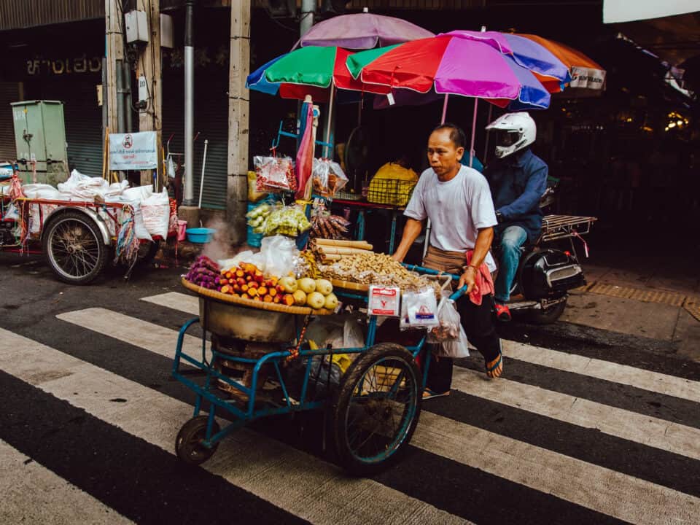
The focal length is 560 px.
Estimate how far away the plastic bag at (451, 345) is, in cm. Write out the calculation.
Edges: (460, 325), (460, 358)
Physical size ≈ 22.5 cm
Size in the image = 358 - 325 = 33 px
Depth = focal length × physical size / size in the image = 560 × 22.5 / 33 = 381.8 cm
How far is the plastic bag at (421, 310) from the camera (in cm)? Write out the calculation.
Edges: (425, 287), (425, 327)
Physical size ≈ 23.2 cm
Size in the image = 327 - 287 = 40 px
Depth = focal length × physical size / size in the image = 560 × 23.2 / 40 = 324.8 cm
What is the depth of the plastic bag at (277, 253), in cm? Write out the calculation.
Edges: (279, 235), (279, 277)
Physical size ≈ 24.1 cm
Size in the image = 277 - 235 = 42 px
Depth = focal length × physical size / size in the image = 560 × 24.1 / 42 = 321.3 cm
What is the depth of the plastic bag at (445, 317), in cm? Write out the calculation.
Edges: (447, 296), (431, 343)
Physical size ≈ 30.9 cm
Size in the image = √((447 - 431)² + (343 - 296)²) = 50 px
Depth = focal length × physical size / size in the image = 560 × 30.9 / 50 = 346.1 cm
